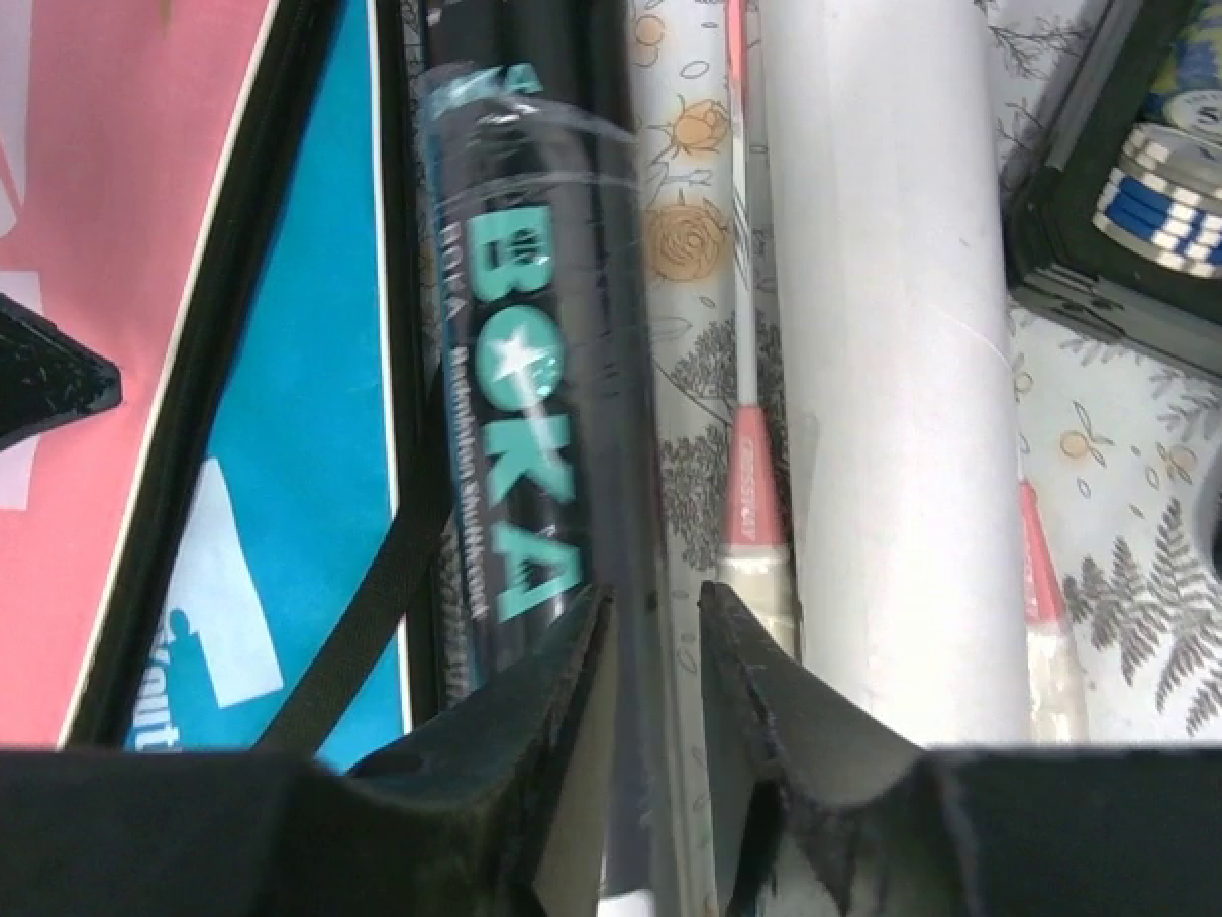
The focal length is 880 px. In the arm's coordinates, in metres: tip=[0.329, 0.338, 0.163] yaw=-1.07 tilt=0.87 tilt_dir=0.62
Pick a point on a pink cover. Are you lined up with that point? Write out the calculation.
Pink cover: at (31, 120)
Spot straight below the gripper: (722, 546)
Gap right in the image ~ -0.224 m
Gap up in the image ~ 0.141 m
Image right, in the arm's axes = (cos(yaw), sin(yaw)) = (cos(-1.07), sin(-1.07)) = (0.480, -0.877)
Image up, in the arm's axes = (-sin(yaw), cos(yaw)) = (0.877, 0.480)
Move = gap right * image right + gap up * image up = -0.224 * (0.480, -0.877) + 0.141 * (0.877, 0.480) = (0.016, 0.264) m
New position = tip + move = (0.329, 0.338) + (0.016, 0.264) = (0.345, 0.602) m
Length of the move = sqrt(0.016**2 + 0.264**2) = 0.264 m
Lined up (within 0.02 m)? 0.264 >= 0.02, so no
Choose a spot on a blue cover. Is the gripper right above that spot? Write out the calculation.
Blue cover: at (297, 475)
Spot straight below the gripper: (722, 546)
Gap right in the image ~ -0.143 m
Gap up in the image ~ 0.024 m
Image right, in the arm's axes = (cos(yaw), sin(yaw)) = (cos(-1.07), sin(-1.07)) = (0.480, -0.877)
Image up, in the arm's axes = (-sin(yaw), cos(yaw)) = (0.877, 0.480)
Move = gap right * image right + gap up * image up = -0.143 * (0.480, -0.877) + 0.024 * (0.877, 0.480) = (-0.048, 0.137) m
New position = tip + move = (0.329, 0.338) + (-0.048, 0.137) = (0.281, 0.475) m
Length of the move = sqrt((-0.048)**2 + 0.137**2) = 0.145 m
Lined up (within 0.02 m)? 0.145 >= 0.02, so no
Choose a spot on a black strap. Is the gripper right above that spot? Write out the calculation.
Black strap: at (352, 651)
Spot straight below the gripper: (722, 546)
Gap right in the image ~ -0.123 m
Gap up in the image ~ -0.035 m
Image right, in the arm's axes = (cos(yaw), sin(yaw)) = (cos(-1.07), sin(-1.07)) = (0.480, -0.877)
Image up, in the arm's axes = (-sin(yaw), cos(yaw)) = (0.877, 0.480)
Move = gap right * image right + gap up * image up = -0.123 * (0.480, -0.877) + (-0.035) * (0.877, 0.480) = (-0.090, 0.091) m
New position = tip + move = (0.329, 0.338) + (-0.090, 0.091) = (0.239, 0.429) m
Length of the move = sqrt((-0.090)**2 + 0.091**2) = 0.128 m
Lined up (within 0.02 m)? 0.128 >= 0.02, so no
